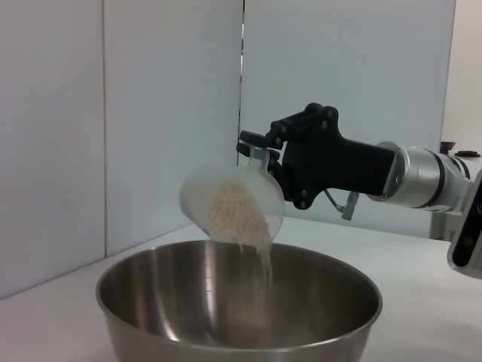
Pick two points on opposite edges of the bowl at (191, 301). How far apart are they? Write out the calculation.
Physical size ≈ 21.1 cm
Opposite edges: (98, 301), (381, 301)
Size in pixels = 381 − 98 = 283 px
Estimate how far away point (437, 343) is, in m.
0.462
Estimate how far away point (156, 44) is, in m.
0.731
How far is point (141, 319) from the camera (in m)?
0.401
